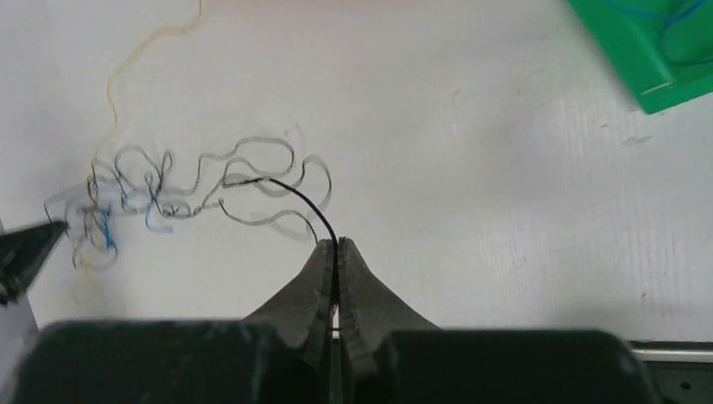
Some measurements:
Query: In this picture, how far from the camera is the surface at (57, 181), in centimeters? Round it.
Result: 60
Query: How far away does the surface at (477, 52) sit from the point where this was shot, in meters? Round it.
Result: 0.35
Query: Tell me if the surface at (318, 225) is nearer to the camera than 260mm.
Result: No.
